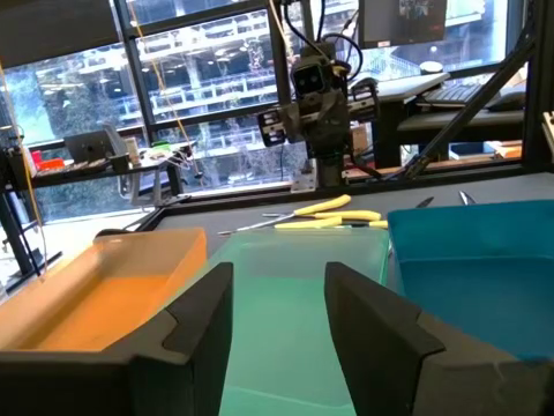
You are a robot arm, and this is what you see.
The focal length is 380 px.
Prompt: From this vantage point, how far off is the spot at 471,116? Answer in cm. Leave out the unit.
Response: 72

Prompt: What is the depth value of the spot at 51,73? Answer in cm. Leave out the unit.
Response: 308

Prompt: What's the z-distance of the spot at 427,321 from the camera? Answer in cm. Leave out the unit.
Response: 7

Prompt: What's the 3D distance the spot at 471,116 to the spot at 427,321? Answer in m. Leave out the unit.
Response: 0.75

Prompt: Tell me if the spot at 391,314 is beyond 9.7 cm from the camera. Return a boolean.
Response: false

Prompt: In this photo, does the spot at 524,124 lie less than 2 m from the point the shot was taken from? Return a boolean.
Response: true

